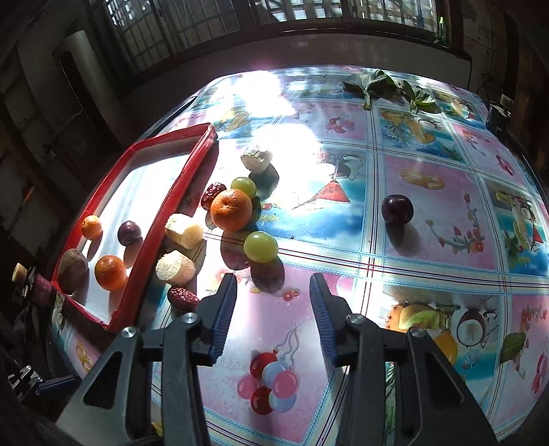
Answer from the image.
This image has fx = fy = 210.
> the green grape at 260,245, width
Answer in cm.
around 2.5 centimeters
> camera to the green grape at 260,245 distance pls
Answer in cm.
around 15.2 centimeters
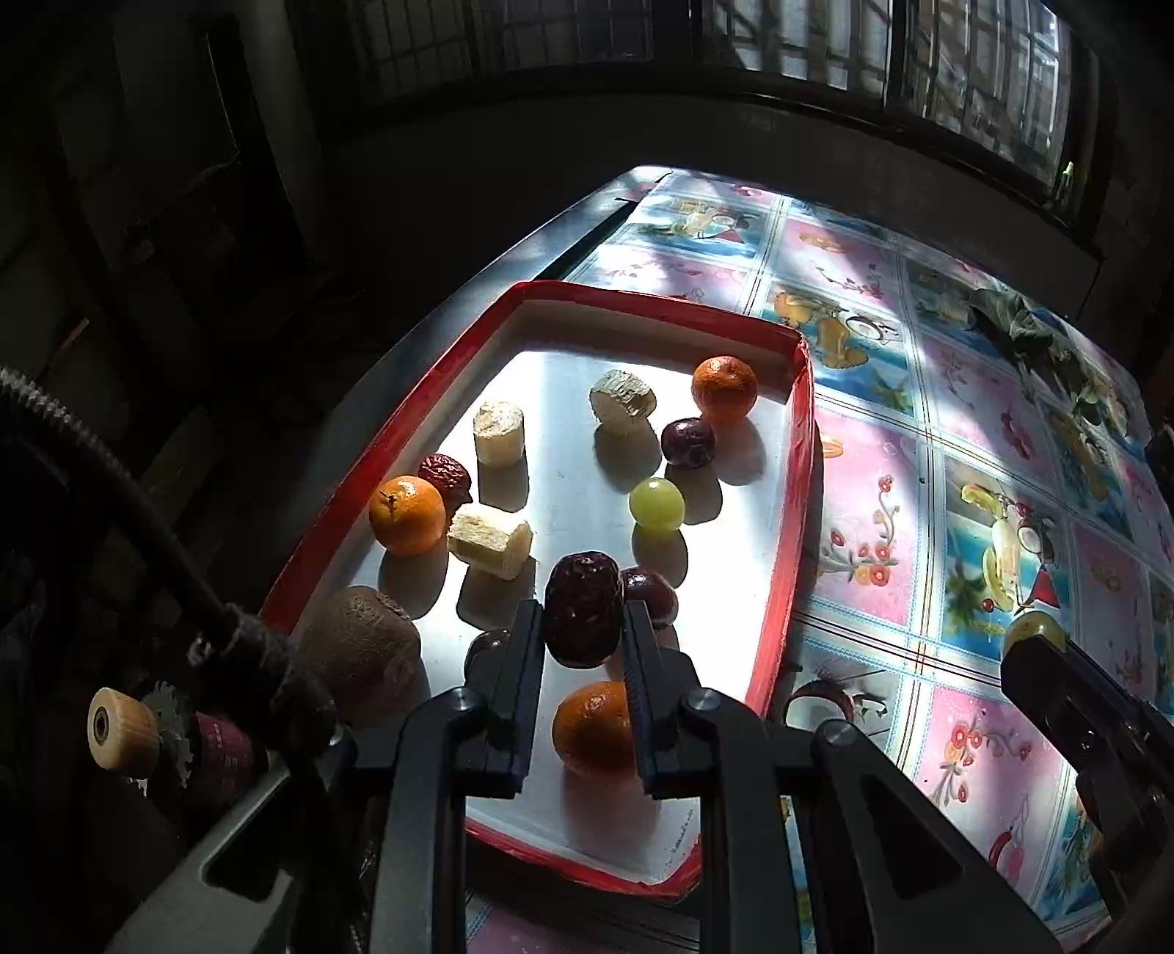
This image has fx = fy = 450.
> camera to the green grape at 654,501 distance pls
Answer in cm.
around 19.1 centimeters
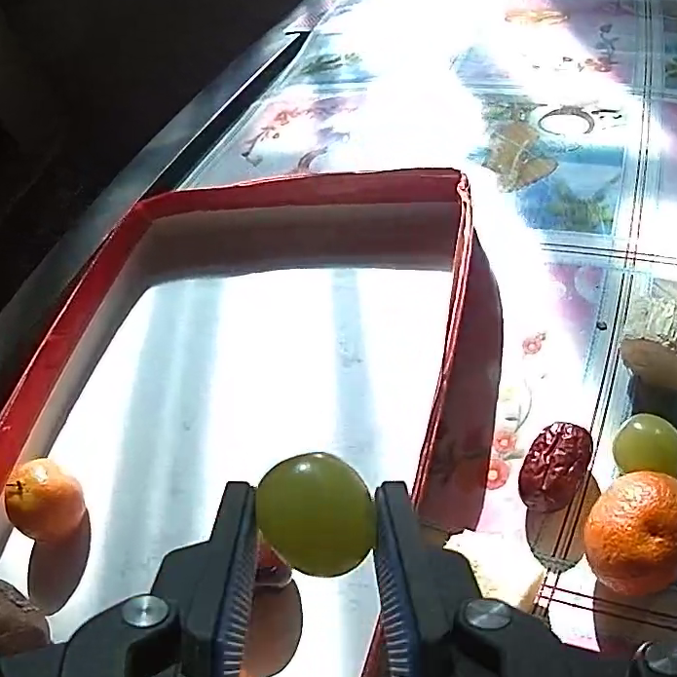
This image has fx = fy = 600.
> camera to the orange at 639,533 distance pls
Answer in cm.
around 14.0 centimeters
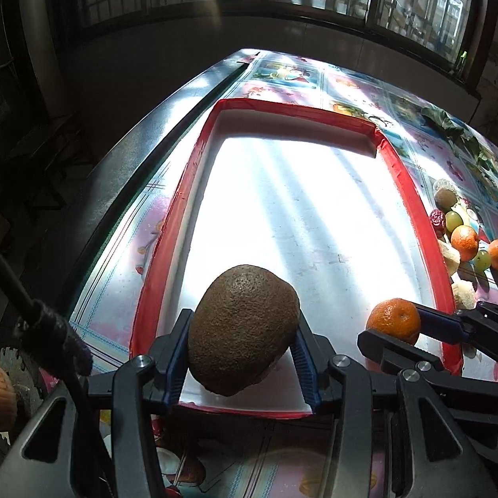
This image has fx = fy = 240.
> camera to the red-rimmed white tray distance pls
Answer in cm.
around 20.4 centimeters
